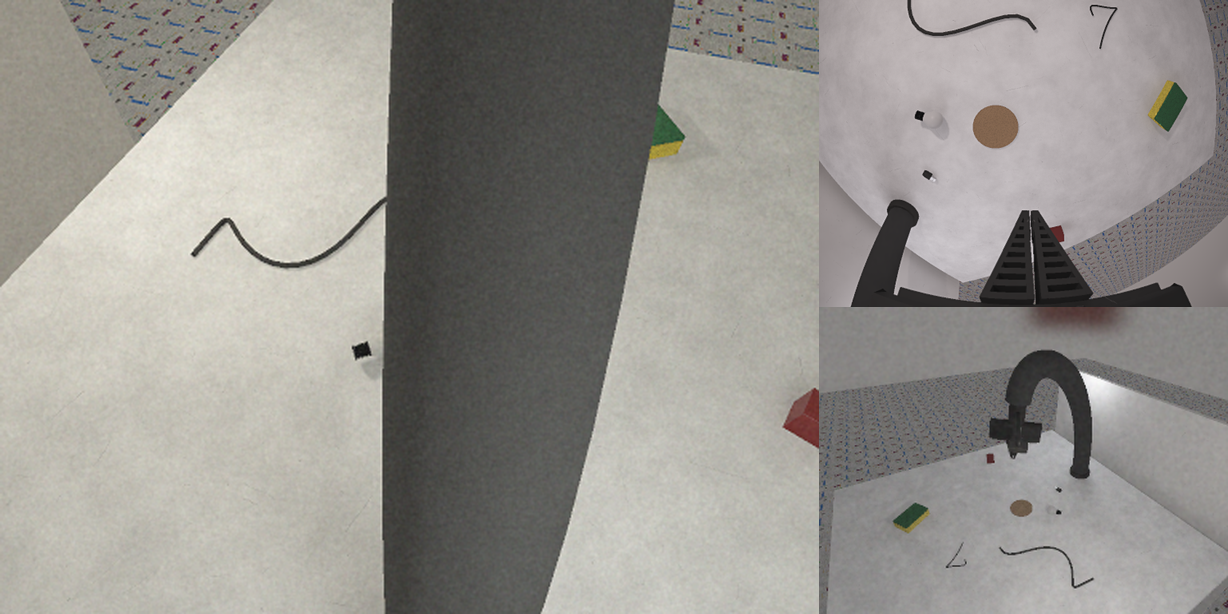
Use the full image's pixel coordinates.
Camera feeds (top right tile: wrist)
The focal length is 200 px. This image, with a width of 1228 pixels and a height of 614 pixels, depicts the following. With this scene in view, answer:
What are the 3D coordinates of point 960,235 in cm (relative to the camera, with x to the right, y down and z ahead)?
(-17.5, 22.9, 49.8)

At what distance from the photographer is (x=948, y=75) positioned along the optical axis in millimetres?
305

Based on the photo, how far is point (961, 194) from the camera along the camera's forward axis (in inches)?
16.88

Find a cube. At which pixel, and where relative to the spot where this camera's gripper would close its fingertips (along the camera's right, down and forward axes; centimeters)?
[1057,232], offset (8.9, 17.4, 36.6)

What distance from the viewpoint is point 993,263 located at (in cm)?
58.4

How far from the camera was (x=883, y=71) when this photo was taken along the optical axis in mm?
278

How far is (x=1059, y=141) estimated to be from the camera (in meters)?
0.39

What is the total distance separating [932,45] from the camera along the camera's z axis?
10.82 inches

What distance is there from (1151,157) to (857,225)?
85.4cm

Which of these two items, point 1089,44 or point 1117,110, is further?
point 1117,110

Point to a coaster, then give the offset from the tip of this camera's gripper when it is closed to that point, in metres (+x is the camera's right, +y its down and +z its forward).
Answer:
[996, 126], offset (-0.055, -0.090, 0.229)

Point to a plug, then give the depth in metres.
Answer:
(929,176), 0.382 metres

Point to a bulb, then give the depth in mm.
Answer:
(930, 119), 307 mm

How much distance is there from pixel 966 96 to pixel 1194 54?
546mm

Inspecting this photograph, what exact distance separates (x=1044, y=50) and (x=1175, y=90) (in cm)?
30.1

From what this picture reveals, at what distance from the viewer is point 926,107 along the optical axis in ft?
1.07

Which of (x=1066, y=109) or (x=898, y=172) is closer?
(x=1066, y=109)

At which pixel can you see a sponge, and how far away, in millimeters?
(1168,105), 342 millimeters

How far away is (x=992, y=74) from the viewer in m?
0.32

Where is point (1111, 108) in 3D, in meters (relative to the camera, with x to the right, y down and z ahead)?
(0.181, -0.092, 0.367)

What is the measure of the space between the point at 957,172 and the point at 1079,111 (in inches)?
11.03
